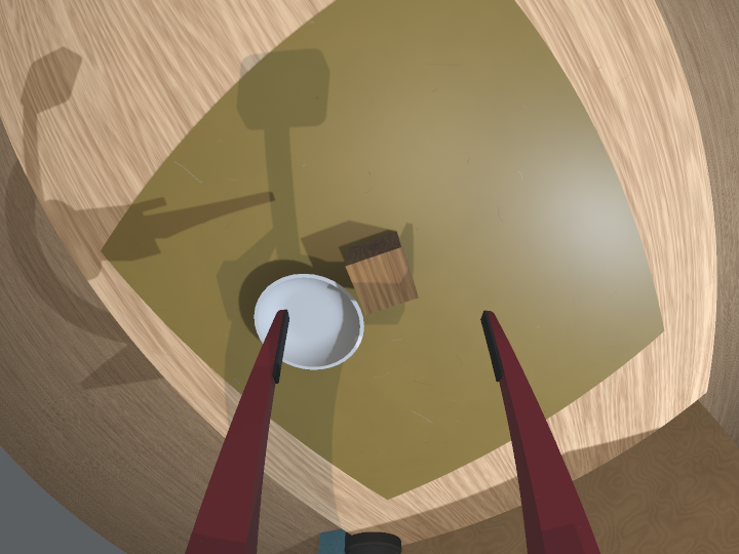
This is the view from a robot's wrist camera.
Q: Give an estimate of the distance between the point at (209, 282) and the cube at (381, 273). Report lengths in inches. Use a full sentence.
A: The segment joining the point at (209, 282) and the cube at (381, 273) has a length of 5.8 inches.
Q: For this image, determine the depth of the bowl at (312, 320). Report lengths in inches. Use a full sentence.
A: The bowl at (312, 320) appears at a camera distance of 11.1 inches.
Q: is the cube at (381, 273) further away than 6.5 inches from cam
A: yes
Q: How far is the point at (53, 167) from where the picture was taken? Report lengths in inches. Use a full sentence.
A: Seen from the camera, the point at (53, 167) lies at a depth of 9.0 inches.
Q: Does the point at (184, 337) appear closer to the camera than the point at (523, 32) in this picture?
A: no
